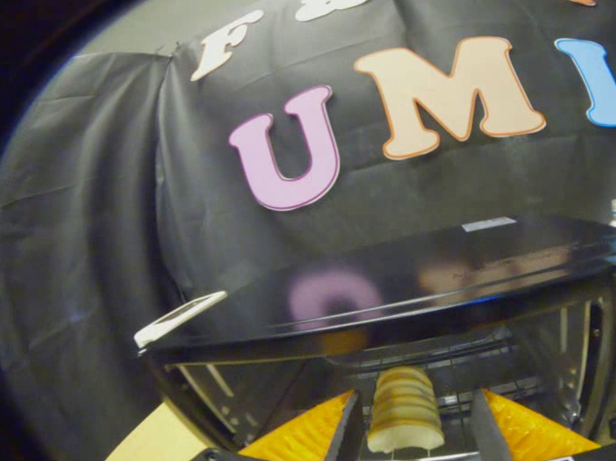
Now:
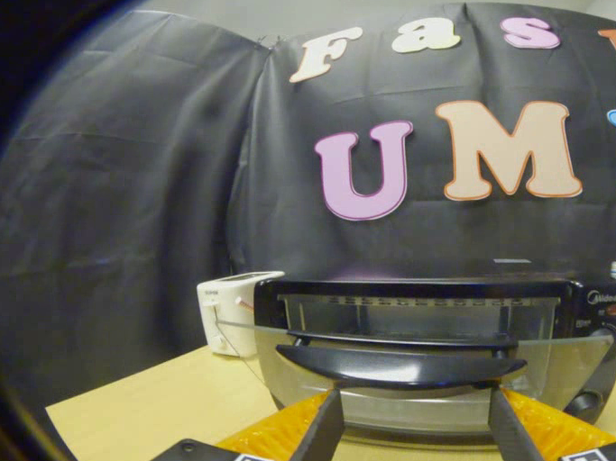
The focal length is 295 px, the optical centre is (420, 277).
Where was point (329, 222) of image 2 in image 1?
[265, 219]
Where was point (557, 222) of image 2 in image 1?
[525, 163]
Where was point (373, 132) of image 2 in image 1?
[288, 106]
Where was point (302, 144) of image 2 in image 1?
[217, 141]
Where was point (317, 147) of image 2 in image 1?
[232, 139]
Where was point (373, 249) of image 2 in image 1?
[321, 236]
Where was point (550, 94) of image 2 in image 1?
[486, 30]
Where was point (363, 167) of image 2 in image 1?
[285, 147]
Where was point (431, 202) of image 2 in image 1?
[372, 167]
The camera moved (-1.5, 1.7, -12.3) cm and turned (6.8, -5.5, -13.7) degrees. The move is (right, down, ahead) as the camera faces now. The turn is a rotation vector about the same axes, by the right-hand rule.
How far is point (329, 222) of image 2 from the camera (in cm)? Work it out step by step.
Match in image 1: (265, 219)
Lens distortion: too large to triangulate
Estimated depth ≈ 82.4 cm
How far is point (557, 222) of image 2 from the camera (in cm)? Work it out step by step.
Match in image 1: (525, 163)
Lens distortion: too large to triangulate
Estimated depth ≈ 67.7 cm
